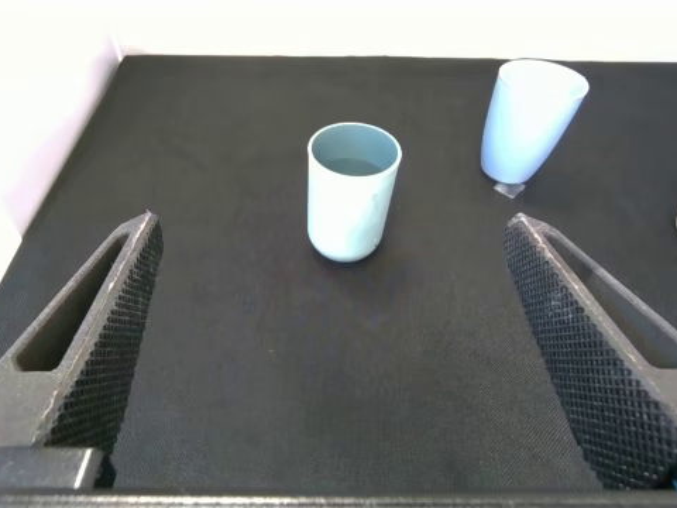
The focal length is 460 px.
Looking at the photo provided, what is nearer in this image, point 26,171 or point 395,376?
point 395,376

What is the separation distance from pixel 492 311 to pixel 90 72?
56.8cm

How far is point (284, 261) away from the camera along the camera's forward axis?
0.403 metres

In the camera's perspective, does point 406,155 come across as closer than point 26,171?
No

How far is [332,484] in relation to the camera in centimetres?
28.1

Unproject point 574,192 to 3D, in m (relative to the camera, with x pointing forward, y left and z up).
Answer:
(0.494, -0.241, 0.063)

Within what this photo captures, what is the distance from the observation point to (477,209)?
0.466 m

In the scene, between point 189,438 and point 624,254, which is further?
point 624,254

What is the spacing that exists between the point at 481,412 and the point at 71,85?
56.0 centimetres

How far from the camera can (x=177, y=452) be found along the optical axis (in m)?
0.284

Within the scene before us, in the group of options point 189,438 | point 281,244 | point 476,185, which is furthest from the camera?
point 476,185

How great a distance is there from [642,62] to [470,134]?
0.378 m

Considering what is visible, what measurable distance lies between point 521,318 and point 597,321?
0.304 m

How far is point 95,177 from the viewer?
470 millimetres

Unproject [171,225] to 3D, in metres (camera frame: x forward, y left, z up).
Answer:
(0.425, 0.161, 0.028)

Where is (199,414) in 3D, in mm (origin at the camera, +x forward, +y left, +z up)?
(302, 95, -109)

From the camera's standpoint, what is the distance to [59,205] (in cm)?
43.5

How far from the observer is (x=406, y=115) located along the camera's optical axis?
581 millimetres

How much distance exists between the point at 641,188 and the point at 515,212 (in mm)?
152

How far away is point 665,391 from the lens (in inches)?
3.08

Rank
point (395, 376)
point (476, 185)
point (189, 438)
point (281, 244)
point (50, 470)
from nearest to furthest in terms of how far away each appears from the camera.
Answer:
point (50, 470), point (189, 438), point (395, 376), point (281, 244), point (476, 185)

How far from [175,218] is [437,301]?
25.6 cm

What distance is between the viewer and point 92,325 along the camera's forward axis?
83 millimetres
